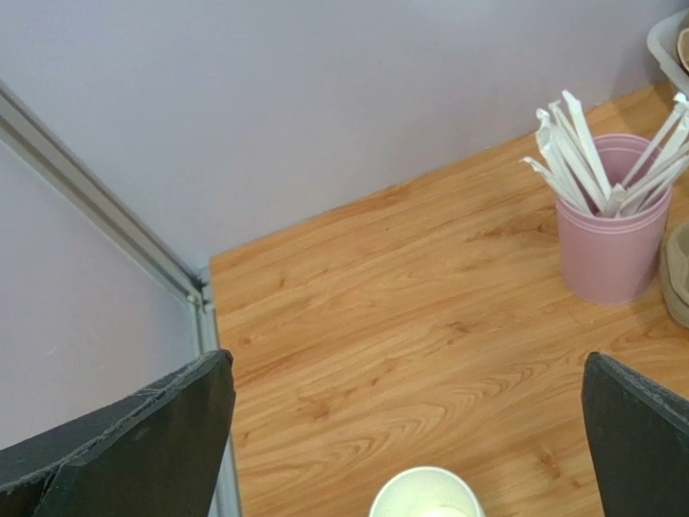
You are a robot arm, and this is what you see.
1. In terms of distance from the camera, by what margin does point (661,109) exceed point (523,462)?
Approx. 0.178 metres
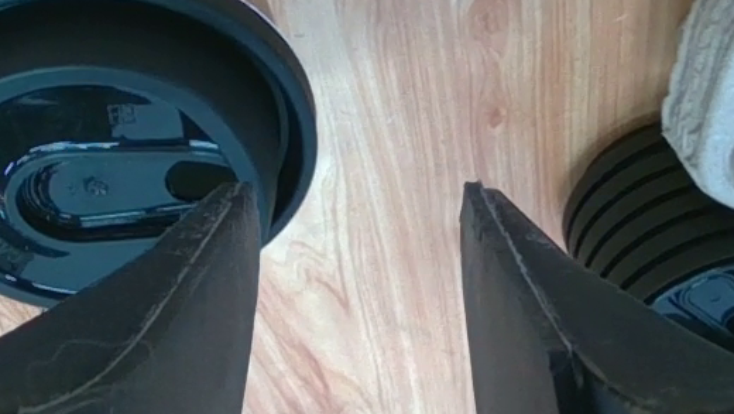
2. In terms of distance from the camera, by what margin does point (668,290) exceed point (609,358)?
Approx. 0.234 metres
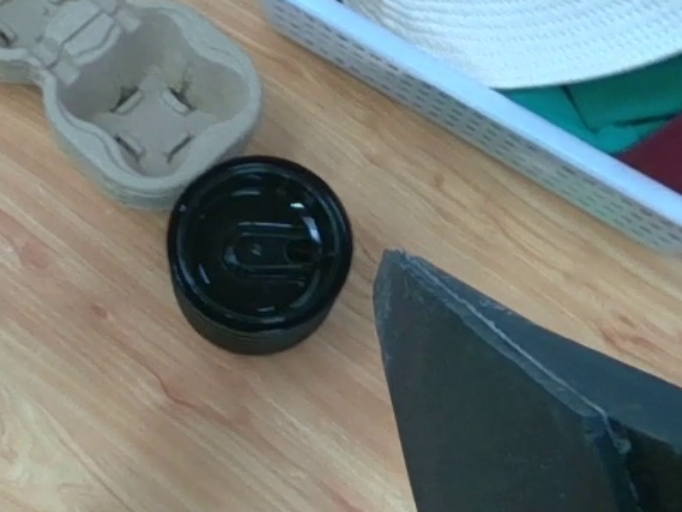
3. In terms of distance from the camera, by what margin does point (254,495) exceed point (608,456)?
Approx. 0.400 metres
